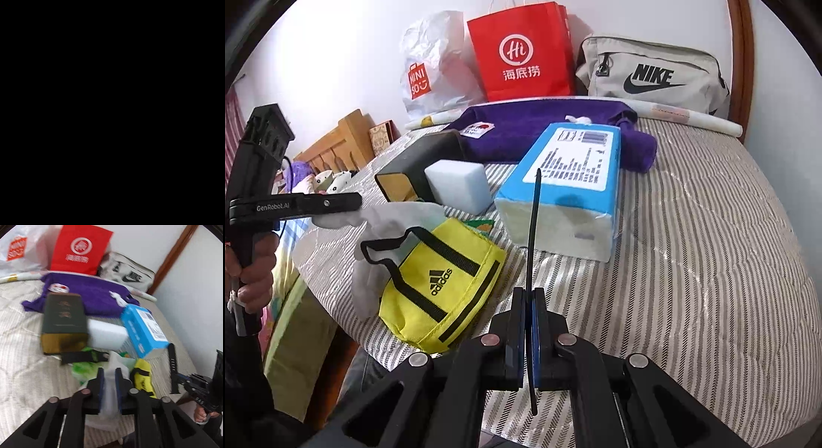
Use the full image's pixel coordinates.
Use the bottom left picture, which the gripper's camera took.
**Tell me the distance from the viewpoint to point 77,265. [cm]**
39 cm

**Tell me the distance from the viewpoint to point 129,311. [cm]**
29 cm

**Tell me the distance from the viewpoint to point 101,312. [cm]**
29 cm

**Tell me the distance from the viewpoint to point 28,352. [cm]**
15 cm

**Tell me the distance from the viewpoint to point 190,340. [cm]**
54 cm

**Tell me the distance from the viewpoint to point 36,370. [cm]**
14 cm

